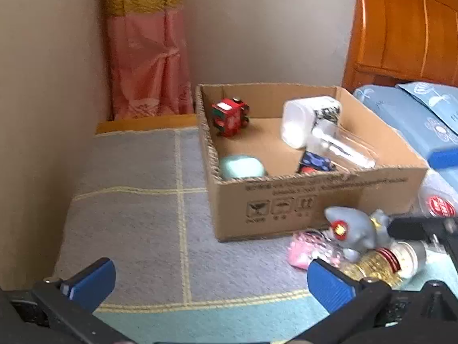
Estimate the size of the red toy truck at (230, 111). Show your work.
Actual span ≈ 5.3 cm
Edges: (230, 98), (231, 136)
Span in the image = √((231 - 230)² + (136 - 98)²) = 38 px
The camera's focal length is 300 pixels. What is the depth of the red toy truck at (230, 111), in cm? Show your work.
Depth = focal length × actual span / span in the image = 300 × 5.3 / 38 = 41.8 cm
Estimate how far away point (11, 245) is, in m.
0.276
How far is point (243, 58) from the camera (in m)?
1.121
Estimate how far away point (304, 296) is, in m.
0.251
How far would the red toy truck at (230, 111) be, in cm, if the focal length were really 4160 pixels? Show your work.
Depth = focal length × actual span / span in the image = 4160 × 5.3 / 38 = 580.2 cm
